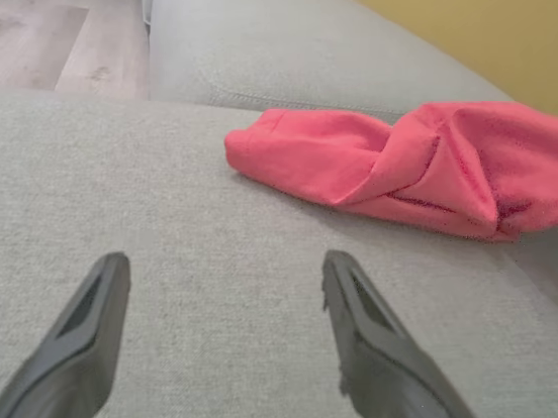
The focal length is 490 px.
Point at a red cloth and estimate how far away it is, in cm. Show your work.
Pixel: (490, 172)
Endpoints: (513, 103), (517, 235)
Span in pixels = √((517 − 513)² + (235 − 103)²) = 132 px
Real span ≈ 7.9 cm
Distance = focal length × real span ÷ span in pixels = 490 × 7.9 ÷ 132 = 29.3 cm
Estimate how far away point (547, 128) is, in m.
0.268
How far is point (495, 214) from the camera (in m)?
0.283
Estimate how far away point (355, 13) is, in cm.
107.9
